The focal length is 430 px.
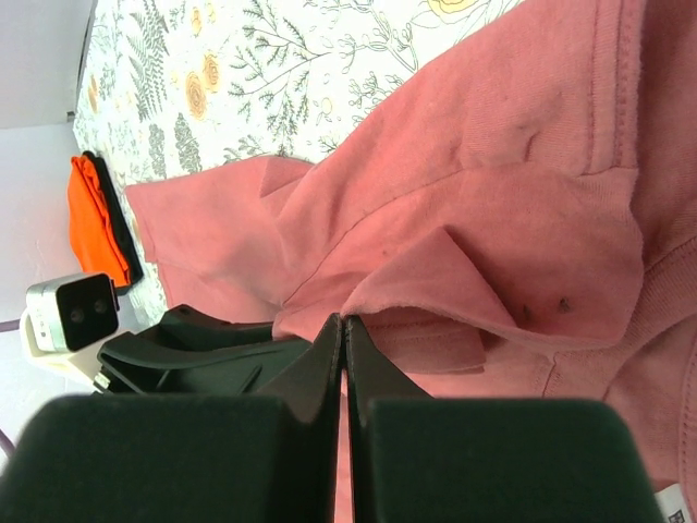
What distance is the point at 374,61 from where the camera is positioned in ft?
0.641

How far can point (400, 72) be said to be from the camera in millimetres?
186

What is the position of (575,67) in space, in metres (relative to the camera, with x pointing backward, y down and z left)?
(-0.112, -0.053, -0.060)

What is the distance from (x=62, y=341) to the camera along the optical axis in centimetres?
25.4

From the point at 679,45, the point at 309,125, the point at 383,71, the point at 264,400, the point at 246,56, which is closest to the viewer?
the point at 264,400

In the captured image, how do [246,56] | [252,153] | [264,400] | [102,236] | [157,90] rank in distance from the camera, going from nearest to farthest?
1. [264,400]
2. [246,56]
3. [252,153]
4. [157,90]
5. [102,236]

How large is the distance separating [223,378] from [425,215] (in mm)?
143

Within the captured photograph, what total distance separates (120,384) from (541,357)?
0.729ft

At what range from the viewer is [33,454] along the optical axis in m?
0.031

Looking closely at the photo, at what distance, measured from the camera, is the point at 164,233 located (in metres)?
0.507

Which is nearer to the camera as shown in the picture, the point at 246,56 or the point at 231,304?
the point at 246,56

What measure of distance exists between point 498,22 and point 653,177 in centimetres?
6.6

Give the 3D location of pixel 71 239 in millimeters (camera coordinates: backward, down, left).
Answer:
(-817, -52, 535)

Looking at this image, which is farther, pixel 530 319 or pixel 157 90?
pixel 157 90

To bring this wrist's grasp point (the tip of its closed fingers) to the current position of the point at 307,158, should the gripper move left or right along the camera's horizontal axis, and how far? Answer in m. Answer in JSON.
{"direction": "left", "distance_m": 0.023}

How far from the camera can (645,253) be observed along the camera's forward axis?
0.129m

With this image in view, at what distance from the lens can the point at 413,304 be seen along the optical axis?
144mm

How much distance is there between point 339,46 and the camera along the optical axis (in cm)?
21.0

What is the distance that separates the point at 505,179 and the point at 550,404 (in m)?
0.126

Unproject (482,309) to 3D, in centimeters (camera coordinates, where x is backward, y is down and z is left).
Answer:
(-15.2, 1.5, -4.8)

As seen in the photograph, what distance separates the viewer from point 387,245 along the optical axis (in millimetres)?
206

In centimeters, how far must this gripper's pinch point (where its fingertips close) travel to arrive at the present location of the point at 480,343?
5.8

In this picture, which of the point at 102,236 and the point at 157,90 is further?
the point at 102,236

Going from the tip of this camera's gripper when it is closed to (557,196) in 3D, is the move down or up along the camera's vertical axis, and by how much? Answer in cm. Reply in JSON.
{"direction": "up", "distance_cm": 4.1}

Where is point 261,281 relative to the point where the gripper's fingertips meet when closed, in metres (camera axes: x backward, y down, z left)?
(-0.191, -0.007, 0.068)

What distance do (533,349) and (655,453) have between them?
0.050 metres

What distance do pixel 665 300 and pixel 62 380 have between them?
0.971m
